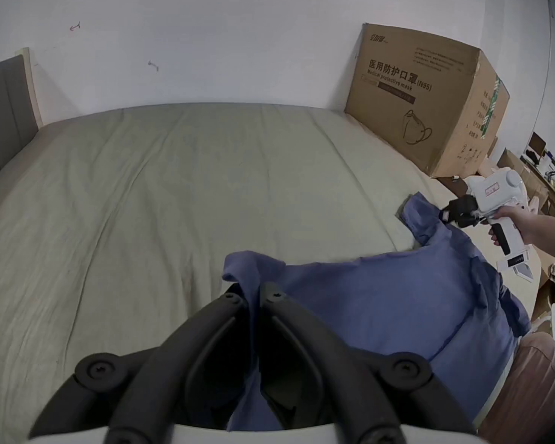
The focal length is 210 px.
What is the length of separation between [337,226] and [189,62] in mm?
790

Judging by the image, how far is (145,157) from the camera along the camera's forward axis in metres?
0.409

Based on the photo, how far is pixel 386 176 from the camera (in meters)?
0.547

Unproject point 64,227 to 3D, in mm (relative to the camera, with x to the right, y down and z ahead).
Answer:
(-352, 24, 238)

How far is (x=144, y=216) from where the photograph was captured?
0.300 meters

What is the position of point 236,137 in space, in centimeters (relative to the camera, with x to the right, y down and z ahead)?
(-10.9, -22.7, 54.2)

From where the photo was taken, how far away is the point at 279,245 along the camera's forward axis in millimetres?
319

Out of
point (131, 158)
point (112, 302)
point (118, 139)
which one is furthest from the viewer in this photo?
point (118, 139)

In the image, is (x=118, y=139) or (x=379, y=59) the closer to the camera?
(x=118, y=139)

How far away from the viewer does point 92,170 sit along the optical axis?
1.135ft

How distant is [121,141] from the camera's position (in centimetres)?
44.2

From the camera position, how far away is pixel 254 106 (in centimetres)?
77.6

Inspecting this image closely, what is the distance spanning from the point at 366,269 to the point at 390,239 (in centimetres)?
11.6

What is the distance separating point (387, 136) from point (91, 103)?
1253mm

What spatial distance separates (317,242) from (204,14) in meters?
0.856

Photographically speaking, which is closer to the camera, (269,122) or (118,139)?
(118,139)

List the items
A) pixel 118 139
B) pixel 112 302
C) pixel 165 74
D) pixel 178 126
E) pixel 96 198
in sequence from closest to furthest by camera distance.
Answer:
1. pixel 112 302
2. pixel 96 198
3. pixel 118 139
4. pixel 178 126
5. pixel 165 74

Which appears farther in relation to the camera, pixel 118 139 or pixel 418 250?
pixel 118 139

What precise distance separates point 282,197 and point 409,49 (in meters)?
0.805

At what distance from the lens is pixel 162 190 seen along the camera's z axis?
0.349 meters

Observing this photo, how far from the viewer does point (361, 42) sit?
74.9cm

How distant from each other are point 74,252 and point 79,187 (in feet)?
0.571

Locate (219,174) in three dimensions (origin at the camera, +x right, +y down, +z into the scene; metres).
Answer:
(-0.117, -0.095, 0.411)
